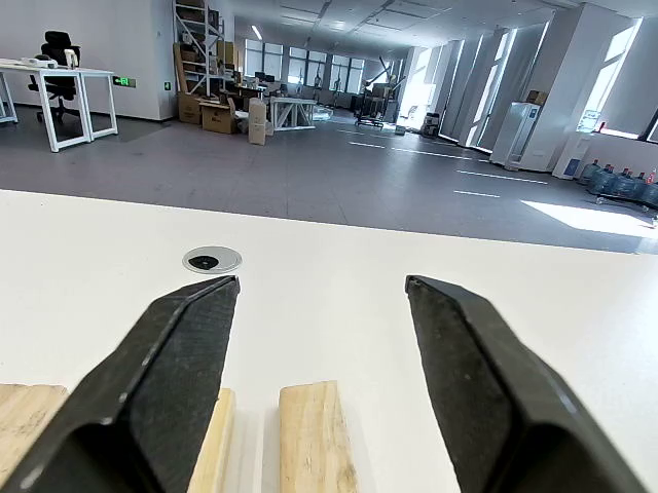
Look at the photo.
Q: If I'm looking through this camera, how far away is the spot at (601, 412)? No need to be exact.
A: approximately 23 cm
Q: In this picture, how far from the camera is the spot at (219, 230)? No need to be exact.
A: approximately 40 cm
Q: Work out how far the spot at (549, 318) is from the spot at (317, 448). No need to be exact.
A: approximately 30 cm
